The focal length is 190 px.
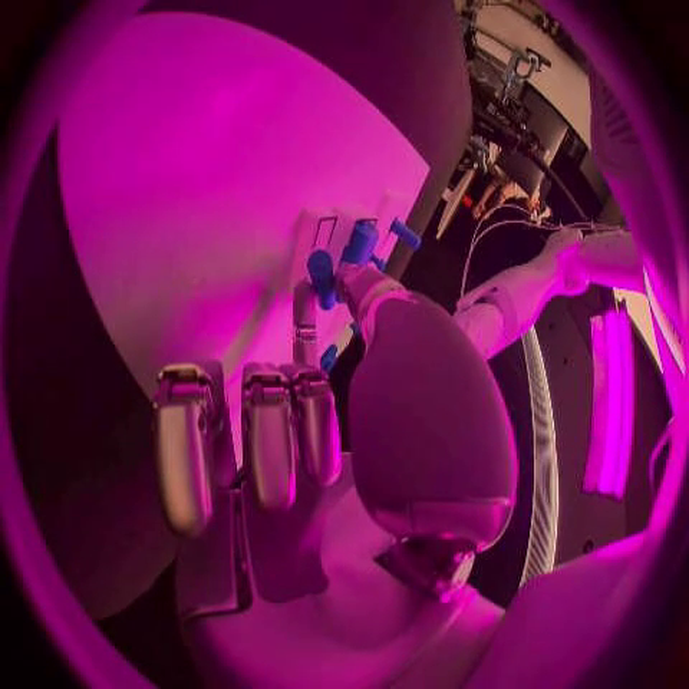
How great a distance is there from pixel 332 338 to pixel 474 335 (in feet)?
0.847

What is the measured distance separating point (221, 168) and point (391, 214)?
22.3 centimetres

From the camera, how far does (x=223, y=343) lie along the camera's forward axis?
11.5cm

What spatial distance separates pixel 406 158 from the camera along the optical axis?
0.567 ft

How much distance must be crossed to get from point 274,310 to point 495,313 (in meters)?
0.377

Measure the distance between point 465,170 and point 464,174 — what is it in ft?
0.134

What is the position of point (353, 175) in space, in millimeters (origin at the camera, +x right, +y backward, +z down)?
(11, -126, -102)

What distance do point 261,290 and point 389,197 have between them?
170mm

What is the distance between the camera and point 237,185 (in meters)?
0.068

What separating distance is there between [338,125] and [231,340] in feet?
0.424

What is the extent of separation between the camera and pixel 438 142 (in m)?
0.221

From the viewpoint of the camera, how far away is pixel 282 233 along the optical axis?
107 millimetres

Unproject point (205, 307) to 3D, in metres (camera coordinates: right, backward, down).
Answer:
(-0.072, -0.089, -0.015)

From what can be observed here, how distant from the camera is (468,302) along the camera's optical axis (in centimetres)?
34.4

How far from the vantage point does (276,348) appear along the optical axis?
0.179 m

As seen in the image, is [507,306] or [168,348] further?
[507,306]

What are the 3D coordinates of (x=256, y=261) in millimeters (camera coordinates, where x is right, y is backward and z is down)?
(-49, -103, -38)

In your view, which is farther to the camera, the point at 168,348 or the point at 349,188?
the point at 349,188

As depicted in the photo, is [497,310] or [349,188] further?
[497,310]

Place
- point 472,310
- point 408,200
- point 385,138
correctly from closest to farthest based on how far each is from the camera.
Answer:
point 385,138 < point 408,200 < point 472,310

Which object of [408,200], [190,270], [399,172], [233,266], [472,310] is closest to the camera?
[190,270]

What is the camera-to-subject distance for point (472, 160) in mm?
926

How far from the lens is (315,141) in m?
0.083
